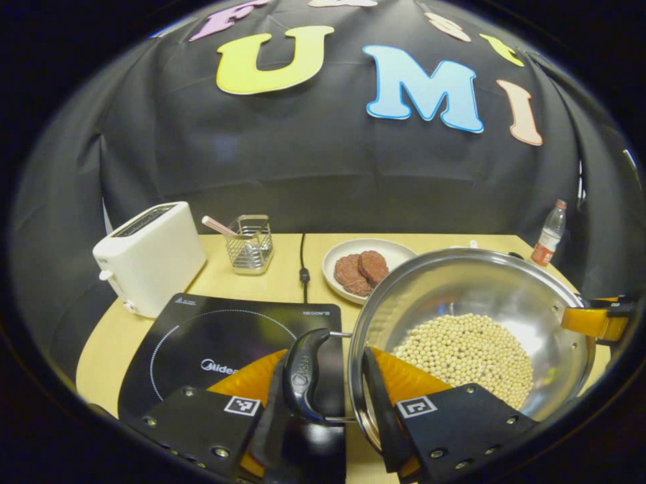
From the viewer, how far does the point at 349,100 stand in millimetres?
438

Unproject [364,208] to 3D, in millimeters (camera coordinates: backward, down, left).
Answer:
(-590, -109, -116)

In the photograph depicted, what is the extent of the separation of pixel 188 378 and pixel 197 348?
0.051m

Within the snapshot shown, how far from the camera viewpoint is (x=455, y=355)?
0.155 m

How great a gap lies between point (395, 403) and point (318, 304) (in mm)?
216

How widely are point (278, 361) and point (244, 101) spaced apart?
2.047 ft

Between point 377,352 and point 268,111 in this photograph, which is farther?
point 268,111

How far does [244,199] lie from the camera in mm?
576

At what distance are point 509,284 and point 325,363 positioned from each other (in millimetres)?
246

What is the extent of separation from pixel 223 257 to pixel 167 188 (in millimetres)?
341

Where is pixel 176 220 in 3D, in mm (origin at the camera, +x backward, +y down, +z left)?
(-362, -52, 298)

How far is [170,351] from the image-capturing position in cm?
18.8

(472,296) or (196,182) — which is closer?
(472,296)

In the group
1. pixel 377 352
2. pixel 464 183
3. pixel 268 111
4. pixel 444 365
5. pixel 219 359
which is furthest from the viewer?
pixel 464 183

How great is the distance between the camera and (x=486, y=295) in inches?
7.84

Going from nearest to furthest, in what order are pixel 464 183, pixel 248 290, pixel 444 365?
1. pixel 444 365
2. pixel 248 290
3. pixel 464 183

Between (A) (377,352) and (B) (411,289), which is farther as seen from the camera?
(B) (411,289)

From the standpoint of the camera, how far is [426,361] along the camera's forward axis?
156 mm

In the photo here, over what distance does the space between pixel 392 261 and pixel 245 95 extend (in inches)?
24.16

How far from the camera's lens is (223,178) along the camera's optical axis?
539mm

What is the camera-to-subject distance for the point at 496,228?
579mm

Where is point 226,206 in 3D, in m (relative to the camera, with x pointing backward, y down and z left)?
(-0.585, -0.119, 0.287)

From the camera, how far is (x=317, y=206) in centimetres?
59.1
